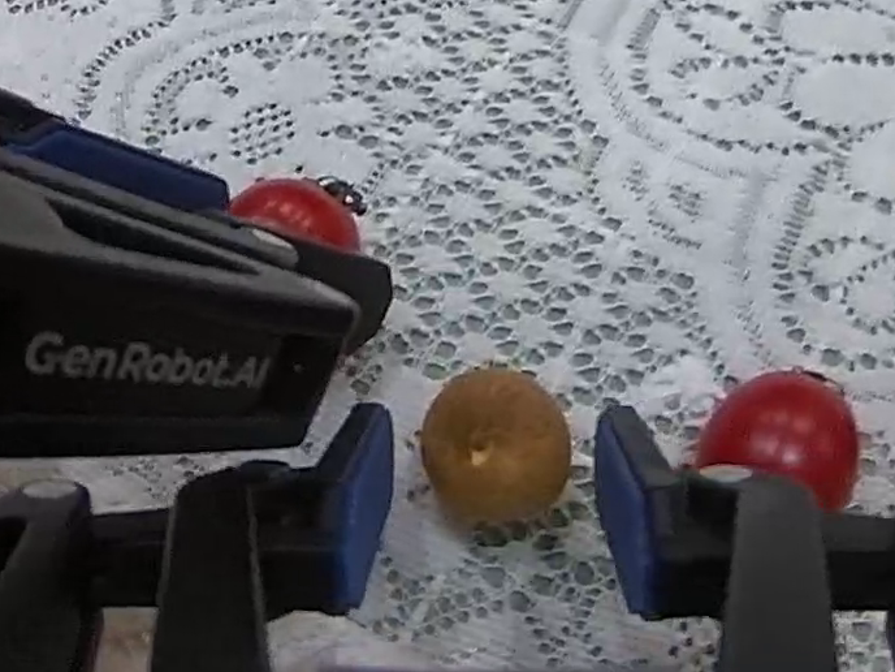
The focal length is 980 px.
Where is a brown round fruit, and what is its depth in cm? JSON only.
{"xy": [493, 439], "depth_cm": 16.3}
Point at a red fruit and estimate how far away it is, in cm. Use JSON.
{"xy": [782, 422], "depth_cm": 16.3}
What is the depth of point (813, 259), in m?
0.212
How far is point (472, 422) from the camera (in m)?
0.165
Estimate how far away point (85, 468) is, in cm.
17.7
